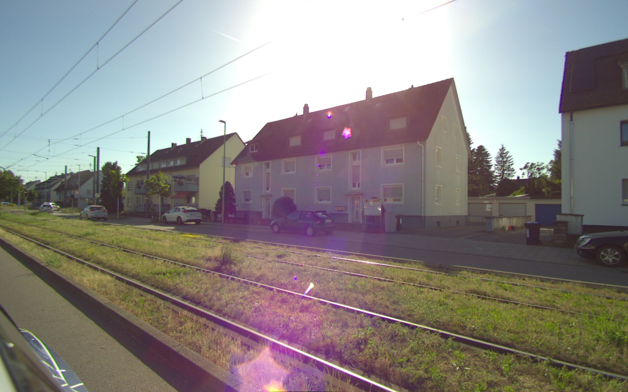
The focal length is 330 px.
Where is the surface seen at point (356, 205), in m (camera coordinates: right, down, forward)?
(3.83, 0.88, 26.62)

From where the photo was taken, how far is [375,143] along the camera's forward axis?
25.0m

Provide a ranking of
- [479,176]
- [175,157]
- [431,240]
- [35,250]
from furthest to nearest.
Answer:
[479,176]
[175,157]
[431,240]
[35,250]

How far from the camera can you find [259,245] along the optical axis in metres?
11.7

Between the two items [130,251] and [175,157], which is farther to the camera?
[175,157]

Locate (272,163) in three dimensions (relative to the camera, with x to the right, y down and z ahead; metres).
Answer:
(-3.74, -3.08, 33.09)

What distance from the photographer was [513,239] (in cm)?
1540

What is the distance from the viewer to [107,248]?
10179mm

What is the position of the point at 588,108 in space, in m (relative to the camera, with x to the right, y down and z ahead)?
(14.48, -4.37, 16.89)

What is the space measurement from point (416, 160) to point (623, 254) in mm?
14519

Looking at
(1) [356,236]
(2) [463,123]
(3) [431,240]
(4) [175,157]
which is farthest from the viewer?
(4) [175,157]

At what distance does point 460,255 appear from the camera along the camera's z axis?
35.7 ft

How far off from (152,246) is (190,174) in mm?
35086

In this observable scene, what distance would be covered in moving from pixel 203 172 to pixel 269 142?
474 inches

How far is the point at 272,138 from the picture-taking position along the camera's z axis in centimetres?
3663

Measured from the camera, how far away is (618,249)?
29.9 ft

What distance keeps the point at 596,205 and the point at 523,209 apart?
1791 centimetres

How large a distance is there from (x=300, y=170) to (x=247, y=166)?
8.48 m

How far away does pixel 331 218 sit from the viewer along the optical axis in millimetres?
17092

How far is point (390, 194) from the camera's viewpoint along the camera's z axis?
969 inches

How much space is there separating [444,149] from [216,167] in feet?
99.0

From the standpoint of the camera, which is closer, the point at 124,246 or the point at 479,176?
the point at 124,246

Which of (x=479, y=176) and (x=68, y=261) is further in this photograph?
(x=479, y=176)
